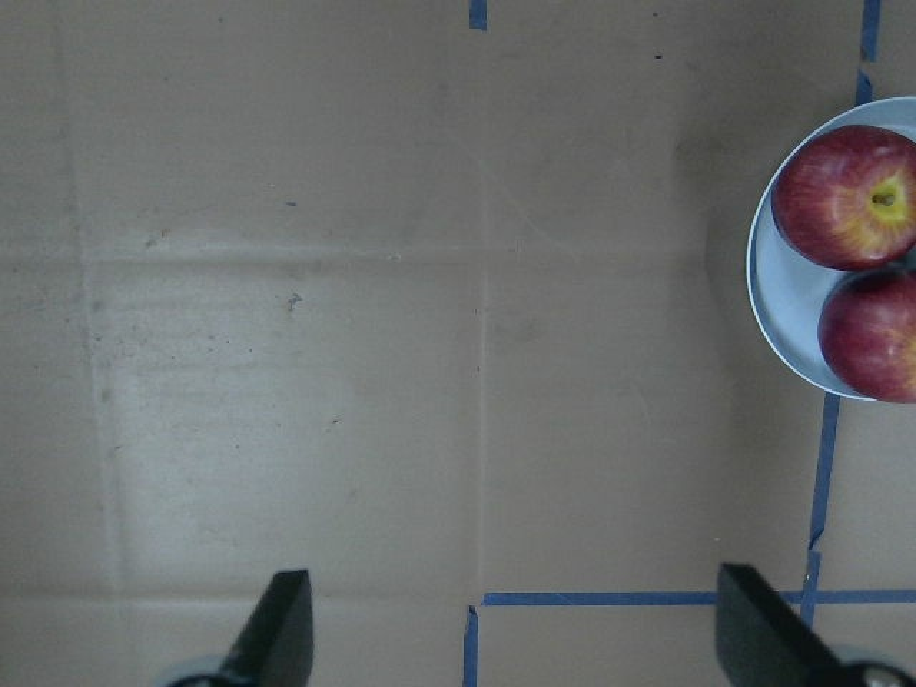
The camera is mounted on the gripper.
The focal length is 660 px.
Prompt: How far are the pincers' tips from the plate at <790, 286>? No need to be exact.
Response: 33 centimeters

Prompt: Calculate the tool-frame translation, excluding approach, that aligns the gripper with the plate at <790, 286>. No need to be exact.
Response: Right by 19 centimeters; up by 7 centimeters

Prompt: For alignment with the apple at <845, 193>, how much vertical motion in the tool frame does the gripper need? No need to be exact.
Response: Up by 12 centimeters

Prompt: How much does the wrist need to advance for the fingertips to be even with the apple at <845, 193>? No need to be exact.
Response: 20 centimeters

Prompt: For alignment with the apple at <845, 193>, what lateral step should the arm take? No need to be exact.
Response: Right by 19 centimeters

